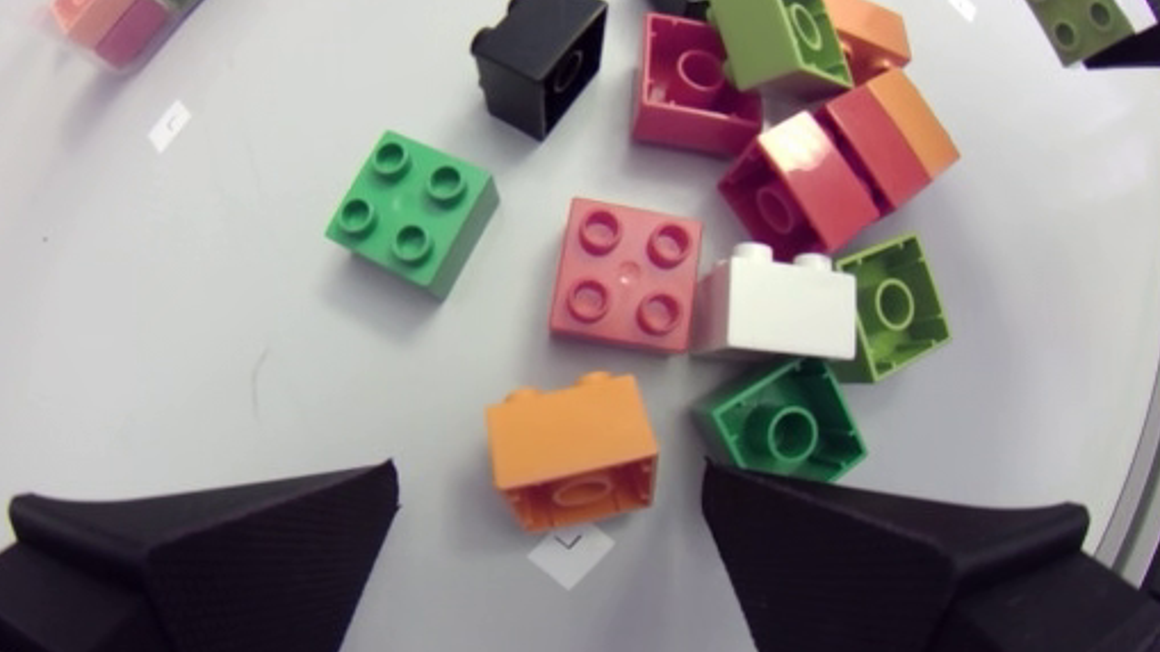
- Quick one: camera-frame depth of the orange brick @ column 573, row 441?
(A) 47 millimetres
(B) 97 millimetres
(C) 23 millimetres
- B
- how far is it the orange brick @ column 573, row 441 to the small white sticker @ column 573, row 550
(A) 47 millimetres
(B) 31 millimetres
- A
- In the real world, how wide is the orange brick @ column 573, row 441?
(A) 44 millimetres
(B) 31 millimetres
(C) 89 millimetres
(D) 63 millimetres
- B
